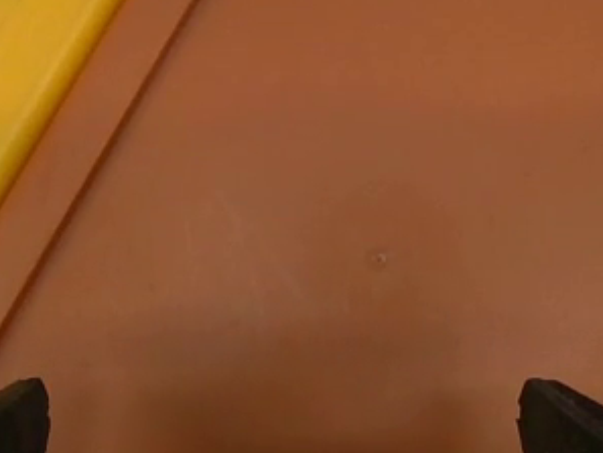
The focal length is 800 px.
Operator: How much is the distance from the surface at <199, 200> to the surface at <124, 419> in centimeters?
Robot: My estimate is 5.4 centimetres.
Operator: Could you check if the surface at <199, 200> is closer to the camera than 15 centimetres?
Robot: No.
Operator: Compute the depth of the surface at <21, 122> in camera coordinates. Measure in centimeters.
Robot: Around 18.9 centimetres.
Operator: Looking at this photo, what's the depth of the surface at <488, 47> in centimeters?
Robot: Looks like 19.9 centimetres.
Operator: Guess how far the surface at <39, 281> is from the lens. Measure in centimeters.
Robot: Somewhere near 18.6 centimetres.
Operator: If you stretched a string from the surface at <488, 47> straight to the surface at <327, 372>, how long would it be in centimeters?
Robot: My estimate is 8.9 centimetres.
Operator: Let me know whether the surface at <327, 372> is farther from the camera than 43 centimetres.
Robot: No.
